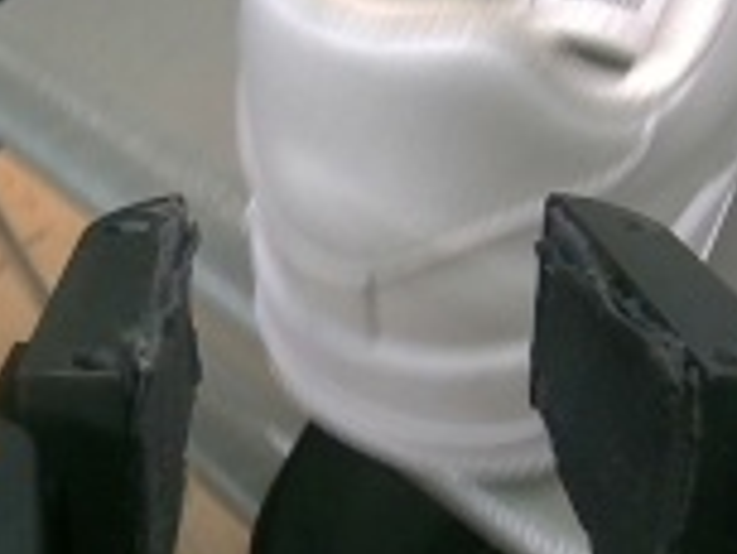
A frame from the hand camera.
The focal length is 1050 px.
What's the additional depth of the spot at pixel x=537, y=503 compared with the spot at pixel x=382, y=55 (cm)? Close to 6.0 centimeters.
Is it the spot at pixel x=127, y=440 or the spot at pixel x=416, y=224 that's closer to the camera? Should be the spot at pixel x=127, y=440.
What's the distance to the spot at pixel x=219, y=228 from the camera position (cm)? Estimated at 26.0 centimeters.
